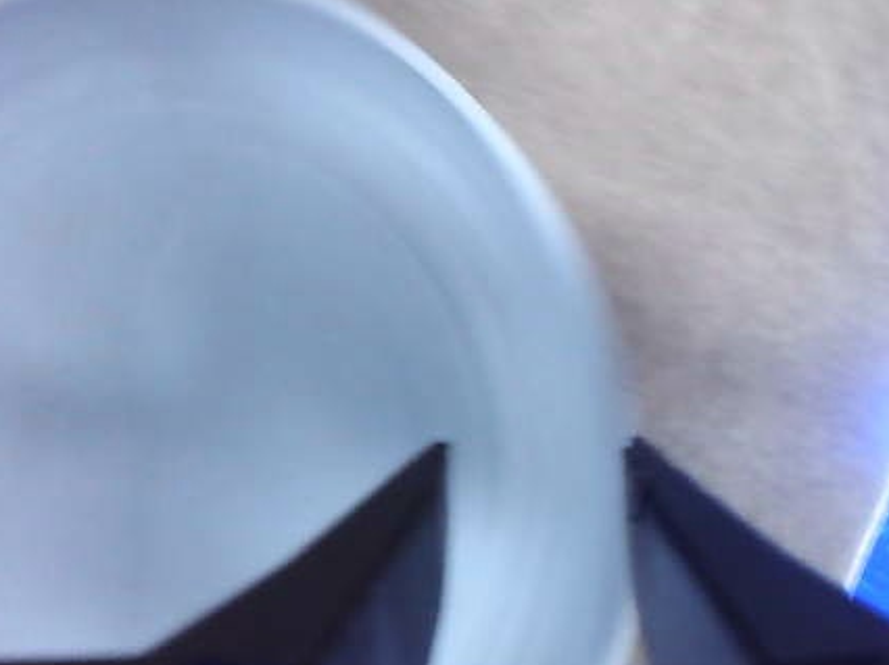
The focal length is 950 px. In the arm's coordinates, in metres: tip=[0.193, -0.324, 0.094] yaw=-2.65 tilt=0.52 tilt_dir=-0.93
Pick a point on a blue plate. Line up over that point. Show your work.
Blue plate: pixel (170, 363)
Where the gripper would land: (576, 475)
Error right in the picture: about -0.088 m
Error up in the picture: about 0.026 m
Picture right, in the arm's axes = (cos(yaw), sin(yaw)) = (cos(-2.65), sin(-2.65)) = (-0.882, -0.472)
Picture up, in the arm's axes = (-sin(yaw), cos(yaw)) = (0.472, -0.882)
Move = error right * picture right + error up * picture up = -0.088 * (-0.882, -0.472) + 0.026 * (0.472, -0.882) = (0.090, 0.019) m
Goal = tip + move = (0.193, -0.324) + (0.090, 0.019) = (0.283, -0.305) m
Distance to move = sqrt(0.090^2 + 0.019^2) = 0.092 m
Lined up before the move (within 0.02 m)? 0.092 >= 0.02, so no
